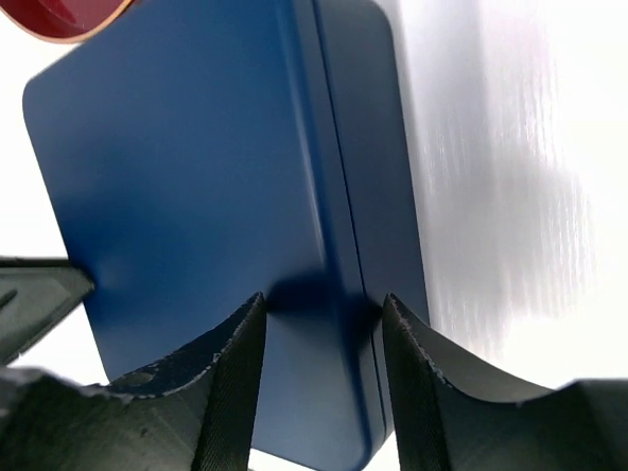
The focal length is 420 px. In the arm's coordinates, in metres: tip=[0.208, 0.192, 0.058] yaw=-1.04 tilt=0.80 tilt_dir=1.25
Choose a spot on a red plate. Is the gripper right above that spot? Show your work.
Red plate: at (51, 20)
Where the gripper would land: (324, 304)
Offset right in the image ≈ -0.236 m
Offset up in the image ≈ 0.123 m
Image right, in the arm's axes = (cos(yaw), sin(yaw)) = (cos(-1.04), sin(-1.04)) = (0.506, -0.862)
Image up, in the arm's axes = (-sin(yaw), cos(yaw)) = (0.862, 0.506)
Move = offset right × image right + offset up × image up = -0.236 × (0.506, -0.862) + 0.123 × (0.862, 0.506) = (-0.013, 0.266) m
Goal = tip + move = (0.208, 0.192) + (-0.013, 0.266) = (0.195, 0.458) m
Length of the move = √((-0.013)² + 0.266²) = 0.266 m
Lined up (within 0.02 m)? 0.266 ≥ 0.02, so no
